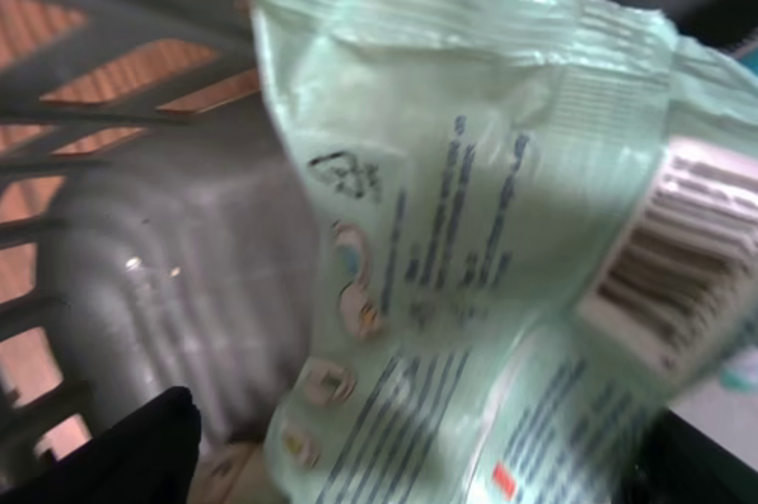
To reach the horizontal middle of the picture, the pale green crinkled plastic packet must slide left.
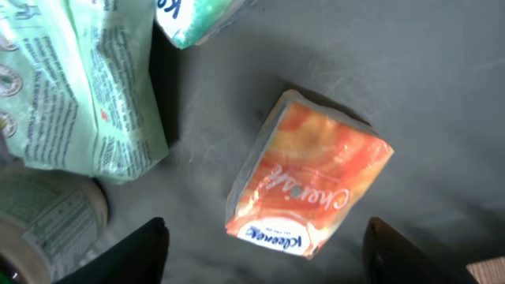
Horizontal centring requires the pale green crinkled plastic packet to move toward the right.
